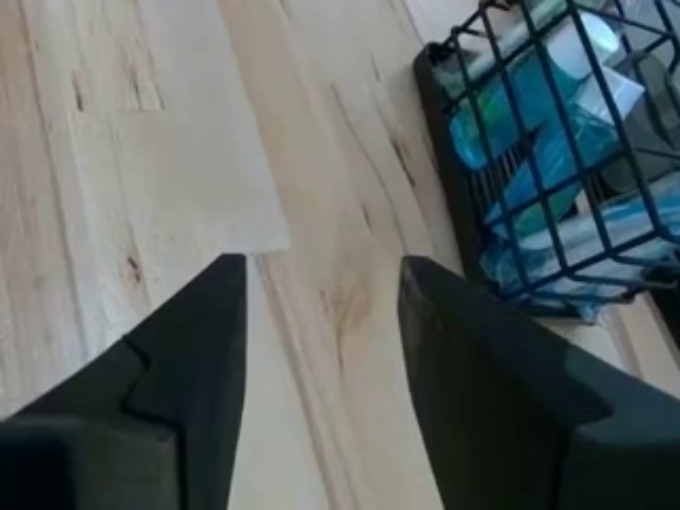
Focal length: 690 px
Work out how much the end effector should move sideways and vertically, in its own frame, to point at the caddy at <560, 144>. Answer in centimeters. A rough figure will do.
Go 13 centimeters right and 5 centimeters down.
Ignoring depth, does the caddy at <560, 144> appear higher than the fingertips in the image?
Yes.
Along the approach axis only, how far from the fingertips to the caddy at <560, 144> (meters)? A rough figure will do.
Something like 0.20 meters.
